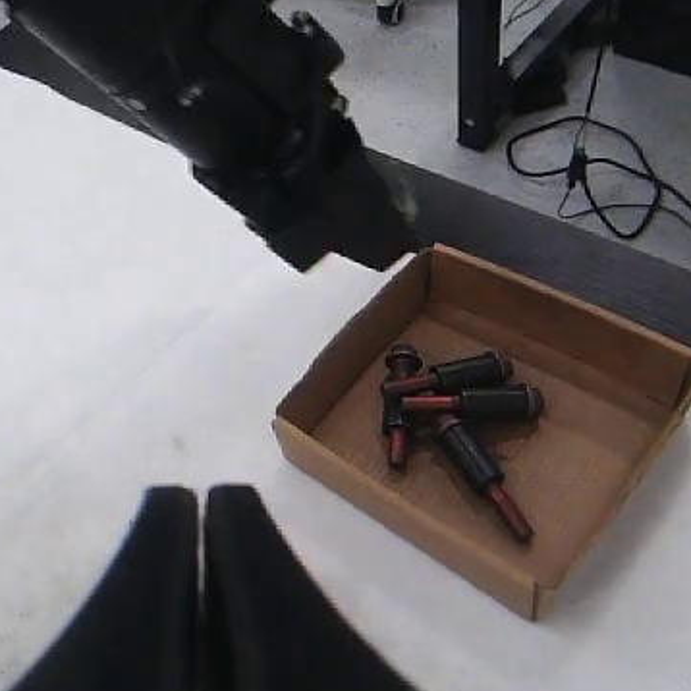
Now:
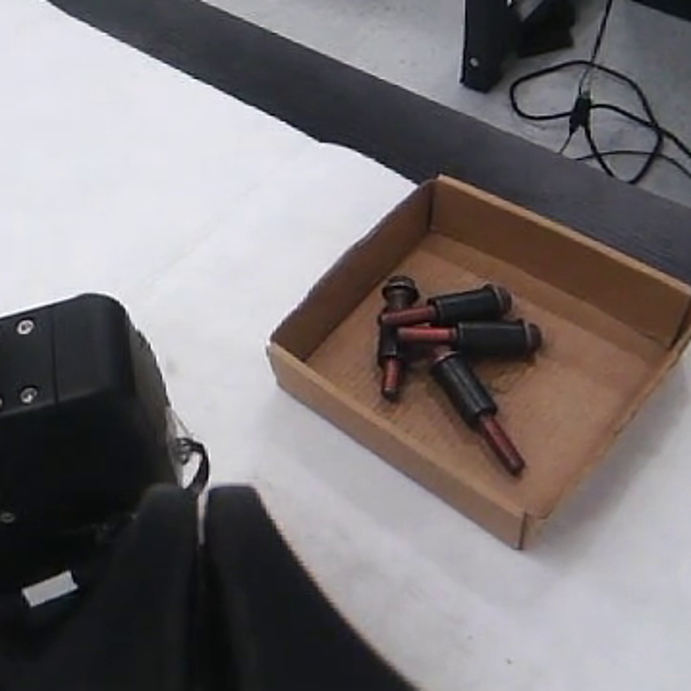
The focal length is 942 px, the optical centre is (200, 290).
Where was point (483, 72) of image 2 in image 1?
[479, 131]
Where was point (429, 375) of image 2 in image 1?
[435, 444]
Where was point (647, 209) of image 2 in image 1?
[643, 270]
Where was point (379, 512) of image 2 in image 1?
[390, 587]
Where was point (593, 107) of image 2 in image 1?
[590, 161]
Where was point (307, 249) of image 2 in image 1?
[308, 322]
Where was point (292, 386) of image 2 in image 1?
[299, 460]
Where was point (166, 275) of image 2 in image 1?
[170, 351]
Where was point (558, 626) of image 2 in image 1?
out of view
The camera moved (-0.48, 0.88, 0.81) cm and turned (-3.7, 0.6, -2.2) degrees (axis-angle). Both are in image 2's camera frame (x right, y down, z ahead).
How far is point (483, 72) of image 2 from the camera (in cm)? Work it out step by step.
Match in image 1: (479, 131)
Lens distortion: small
With the camera's turn undone = (479, 131) rotated by (3.7, -0.6, 2.2) degrees = (479, 79)
Parallax in y = 79 - 72 = 7 px, too small to triangulate
Estimated depth ≈ 162.3 cm
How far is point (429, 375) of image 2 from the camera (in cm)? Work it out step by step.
Match in image 1: (435, 444)
Lens distortion: small
With the camera's turn undone = (435, 444) rotated by (3.7, -0.6, 2.2) degrees = (418, 390)
Parallax in y = 390 - 375 = 15 px
Pixels from centre = 390 - 290 = 100 px
Depth = (focal length · move down - pixels from centre · move ahead) / parallax = (942 · 0.88 - 100 · 0.81) / 15 = (828.96 - 81) / 15 = 747.96 / 15 = 49.9 cm
